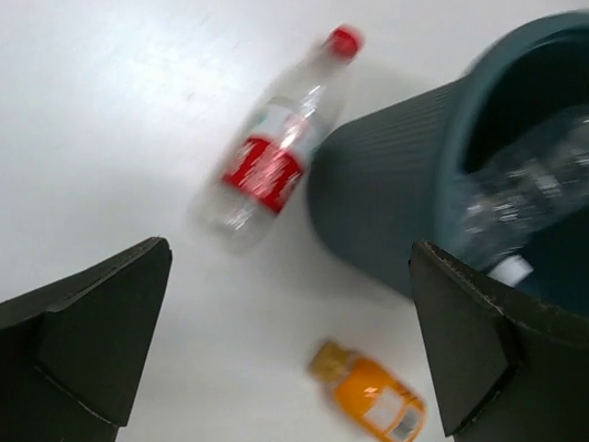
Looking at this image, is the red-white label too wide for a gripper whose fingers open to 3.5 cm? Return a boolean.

True

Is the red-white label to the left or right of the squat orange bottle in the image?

Left

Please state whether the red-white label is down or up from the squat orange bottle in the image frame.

Up

